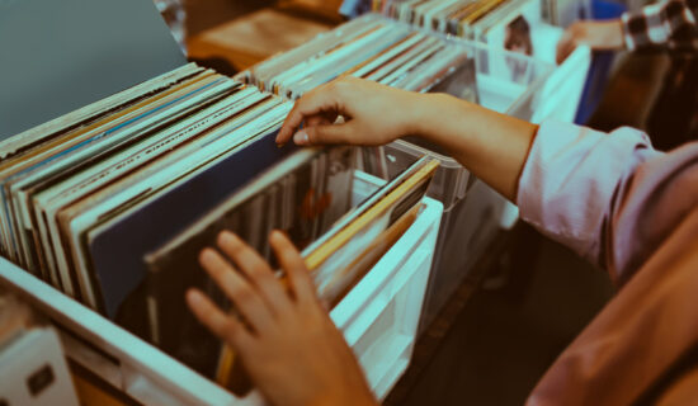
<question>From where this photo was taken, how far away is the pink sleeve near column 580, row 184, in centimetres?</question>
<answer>92.2</answer>
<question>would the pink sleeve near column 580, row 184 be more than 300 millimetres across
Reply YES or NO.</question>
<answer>NO</answer>
